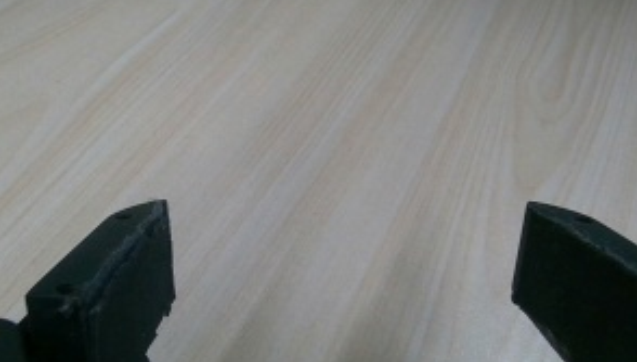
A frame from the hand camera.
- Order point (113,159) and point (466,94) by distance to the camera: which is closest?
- Point (113,159)
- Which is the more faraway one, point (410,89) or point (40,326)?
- Point (410,89)
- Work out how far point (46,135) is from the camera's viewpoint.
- ~16.3 centimeters
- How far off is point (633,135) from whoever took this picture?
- ~19.2 centimeters
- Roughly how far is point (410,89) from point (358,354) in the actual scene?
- ~10.9 centimeters
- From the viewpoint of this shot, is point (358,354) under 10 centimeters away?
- Nope
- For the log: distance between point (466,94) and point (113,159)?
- ~13.9 centimeters
